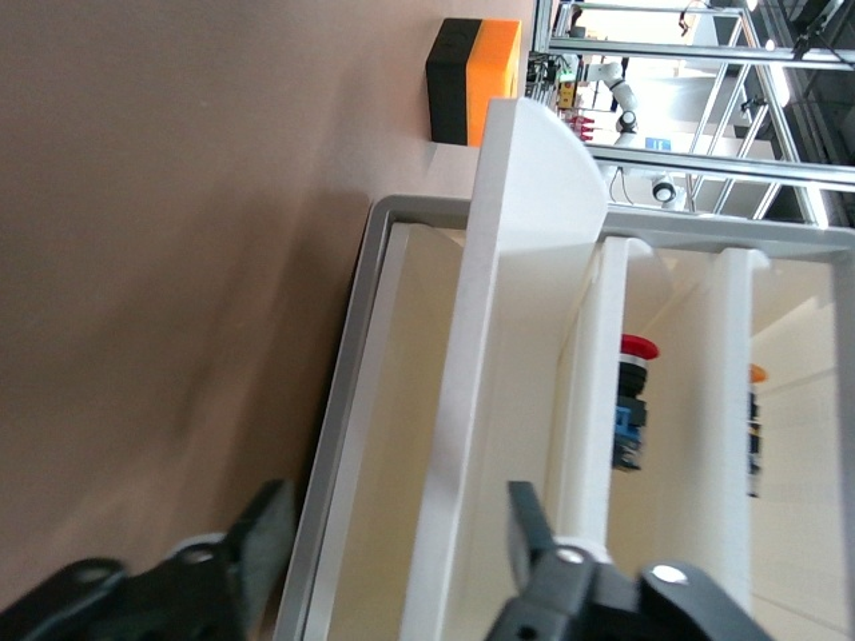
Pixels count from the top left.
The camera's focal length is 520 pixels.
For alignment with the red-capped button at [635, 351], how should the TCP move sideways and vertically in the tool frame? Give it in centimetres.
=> 13.0 cm to the right and 3.5 cm up in the gripper's frame.
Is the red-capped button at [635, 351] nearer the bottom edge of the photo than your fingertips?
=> No.
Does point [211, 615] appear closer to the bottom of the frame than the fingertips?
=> Yes.
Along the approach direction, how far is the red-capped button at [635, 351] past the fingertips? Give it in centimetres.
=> Approx. 14.4 cm.
